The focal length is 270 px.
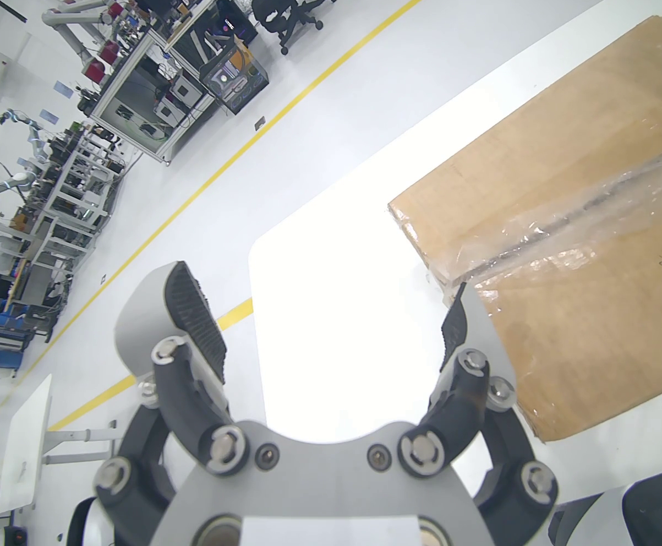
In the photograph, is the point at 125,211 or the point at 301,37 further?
the point at 125,211

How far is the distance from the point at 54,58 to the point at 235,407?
616.1 centimetres

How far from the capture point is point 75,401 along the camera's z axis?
8.141 ft

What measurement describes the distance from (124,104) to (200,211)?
1.717 metres

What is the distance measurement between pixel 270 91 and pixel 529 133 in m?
2.774

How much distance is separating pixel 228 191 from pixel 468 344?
234.6 cm

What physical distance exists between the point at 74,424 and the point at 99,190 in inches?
145.22

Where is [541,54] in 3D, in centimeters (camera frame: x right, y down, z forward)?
(36.1, -37.4, 41.5)

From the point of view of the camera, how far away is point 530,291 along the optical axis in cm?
19.6

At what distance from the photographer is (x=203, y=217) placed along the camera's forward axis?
2.227m

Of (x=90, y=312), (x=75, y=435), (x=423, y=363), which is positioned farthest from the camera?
(x=90, y=312)

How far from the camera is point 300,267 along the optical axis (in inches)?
22.08

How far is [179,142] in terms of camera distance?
10.880 ft

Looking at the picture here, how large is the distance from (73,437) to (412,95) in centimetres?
253.5

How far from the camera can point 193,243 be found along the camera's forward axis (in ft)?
7.083

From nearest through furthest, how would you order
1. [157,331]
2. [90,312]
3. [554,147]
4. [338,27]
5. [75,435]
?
[157,331] → [554,147] → [75,435] → [338,27] → [90,312]

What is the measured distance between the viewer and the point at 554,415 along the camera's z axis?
0.168 metres

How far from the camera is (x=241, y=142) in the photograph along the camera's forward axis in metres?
2.346

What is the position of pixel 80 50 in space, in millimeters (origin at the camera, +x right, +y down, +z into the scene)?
(-2602, -2311, 2367)

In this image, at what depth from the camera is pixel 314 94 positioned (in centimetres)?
197.1

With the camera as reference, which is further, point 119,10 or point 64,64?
point 64,64

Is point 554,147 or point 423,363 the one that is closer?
point 554,147

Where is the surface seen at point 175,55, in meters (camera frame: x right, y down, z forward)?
(-1.493, -2.090, 2.356)
